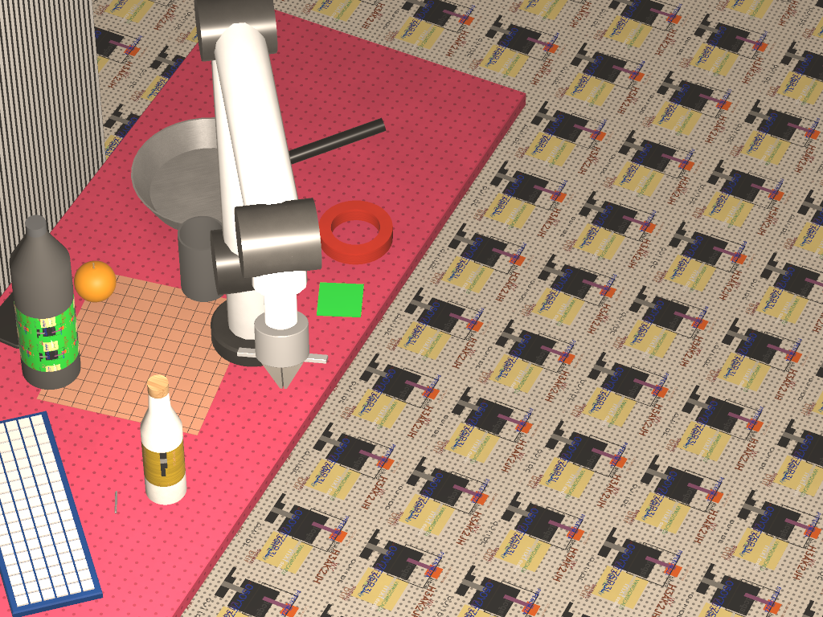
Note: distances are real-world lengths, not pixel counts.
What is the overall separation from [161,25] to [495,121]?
1.505 meters

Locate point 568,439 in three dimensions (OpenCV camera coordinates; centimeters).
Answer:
(27.7, 23.1, 640.9)

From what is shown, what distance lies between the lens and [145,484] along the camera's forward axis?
5.260 metres

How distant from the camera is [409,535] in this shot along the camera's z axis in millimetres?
6261

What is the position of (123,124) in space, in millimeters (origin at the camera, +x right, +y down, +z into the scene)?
(-550, -352, 6953)

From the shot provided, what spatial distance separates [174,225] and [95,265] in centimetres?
16.9

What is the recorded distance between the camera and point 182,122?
5733mm

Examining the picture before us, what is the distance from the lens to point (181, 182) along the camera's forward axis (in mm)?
5699

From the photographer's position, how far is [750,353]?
654.7 cm

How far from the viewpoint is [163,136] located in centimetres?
572.2

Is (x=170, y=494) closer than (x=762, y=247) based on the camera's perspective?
Yes

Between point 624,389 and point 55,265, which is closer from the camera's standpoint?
point 55,265

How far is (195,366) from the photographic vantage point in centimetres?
543.9

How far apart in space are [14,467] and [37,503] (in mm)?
77

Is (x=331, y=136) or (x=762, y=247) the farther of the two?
(x=762, y=247)

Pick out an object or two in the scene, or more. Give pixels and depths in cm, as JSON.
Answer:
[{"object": "tile", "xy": [340, 300], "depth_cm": 553.0}]

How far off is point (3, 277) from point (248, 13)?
1.356 meters

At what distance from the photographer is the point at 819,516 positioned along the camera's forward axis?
628.8 centimetres
